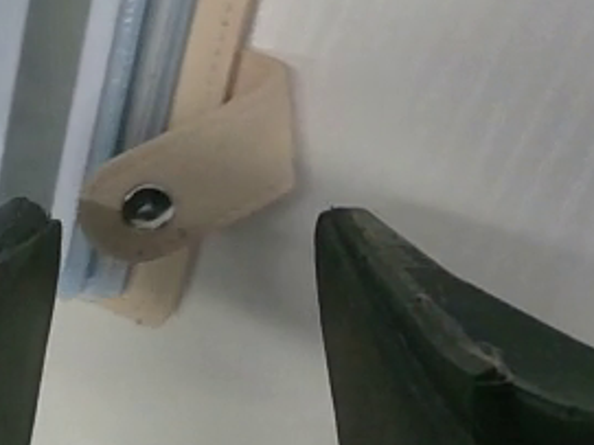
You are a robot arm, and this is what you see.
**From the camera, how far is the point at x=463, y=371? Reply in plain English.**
It's roughly 81 mm from the lens.

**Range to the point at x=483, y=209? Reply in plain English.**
171 mm.

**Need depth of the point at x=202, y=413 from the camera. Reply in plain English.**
The depth is 197 mm.

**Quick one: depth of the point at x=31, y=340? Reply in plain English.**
Looks like 131 mm.

